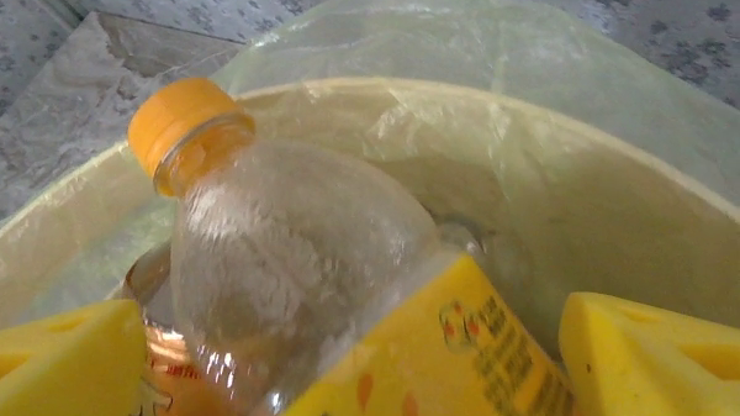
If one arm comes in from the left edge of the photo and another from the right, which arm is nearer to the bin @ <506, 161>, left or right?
right

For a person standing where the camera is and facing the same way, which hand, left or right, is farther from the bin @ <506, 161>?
left

